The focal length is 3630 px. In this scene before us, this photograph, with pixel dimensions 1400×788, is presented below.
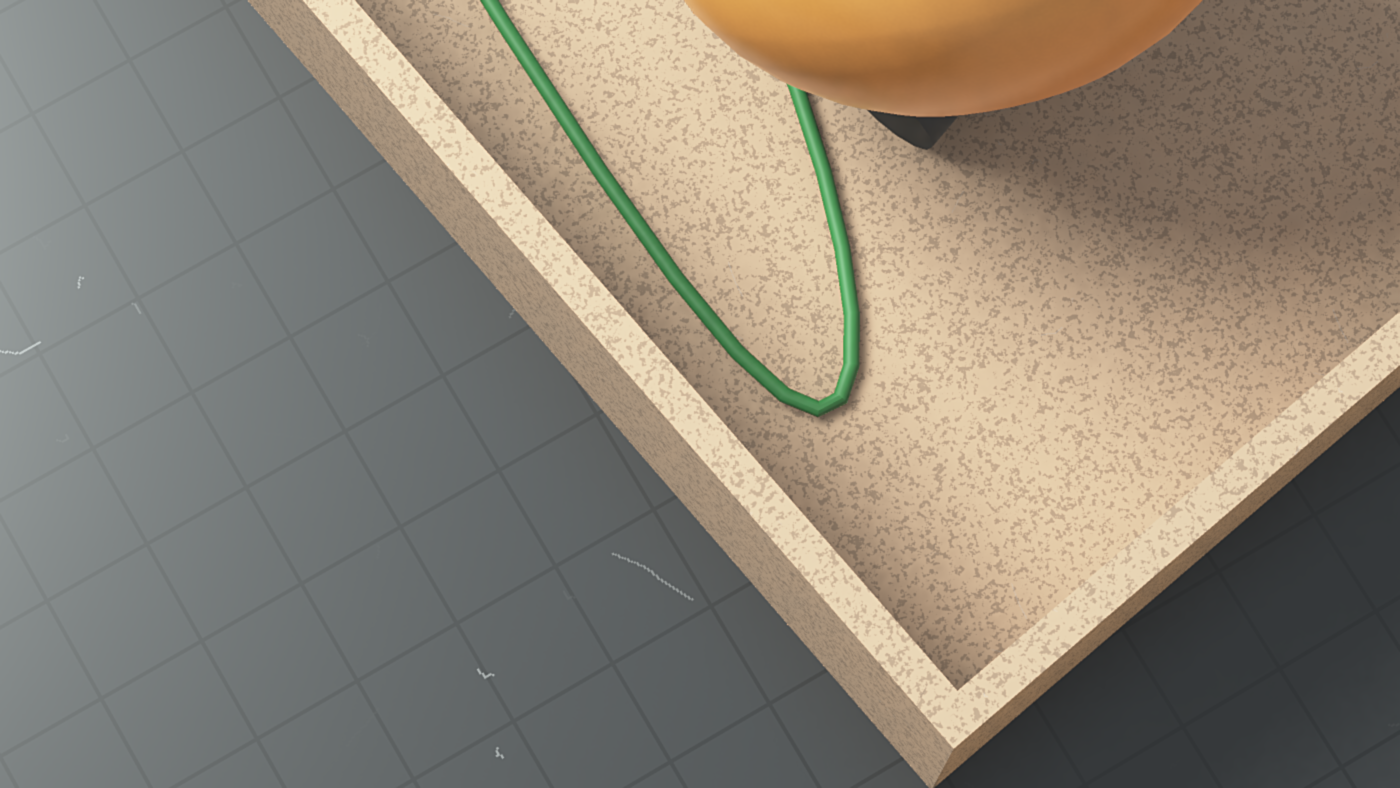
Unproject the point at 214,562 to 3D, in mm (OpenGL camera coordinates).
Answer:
(-111, -38, -828)

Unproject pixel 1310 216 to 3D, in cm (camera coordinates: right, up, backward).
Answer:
(14.2, 4.1, -84.3)

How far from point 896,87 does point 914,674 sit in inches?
4.75

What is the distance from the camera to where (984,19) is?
72.1 cm

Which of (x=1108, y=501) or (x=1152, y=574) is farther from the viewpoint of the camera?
(x=1108, y=501)

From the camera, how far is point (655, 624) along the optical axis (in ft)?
2.71

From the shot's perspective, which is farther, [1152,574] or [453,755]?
[453,755]

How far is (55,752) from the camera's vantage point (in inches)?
32.24

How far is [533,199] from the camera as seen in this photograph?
0.84m

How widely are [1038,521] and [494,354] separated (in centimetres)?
13.1

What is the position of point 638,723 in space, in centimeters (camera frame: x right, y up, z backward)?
(-1.4, -7.4, -82.0)

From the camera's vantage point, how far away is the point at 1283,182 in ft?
2.77

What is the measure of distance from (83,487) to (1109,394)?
0.775 feet

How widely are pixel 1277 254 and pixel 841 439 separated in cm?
11.0

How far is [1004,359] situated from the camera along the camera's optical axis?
0.84 meters

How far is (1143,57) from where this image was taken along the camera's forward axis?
0.85m

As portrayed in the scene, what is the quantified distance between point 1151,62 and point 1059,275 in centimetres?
5.6

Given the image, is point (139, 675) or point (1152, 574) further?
point (139, 675)

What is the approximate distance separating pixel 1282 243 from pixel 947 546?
0.348ft

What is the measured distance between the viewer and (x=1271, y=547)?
0.83 meters

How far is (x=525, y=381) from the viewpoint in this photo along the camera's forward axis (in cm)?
83.8
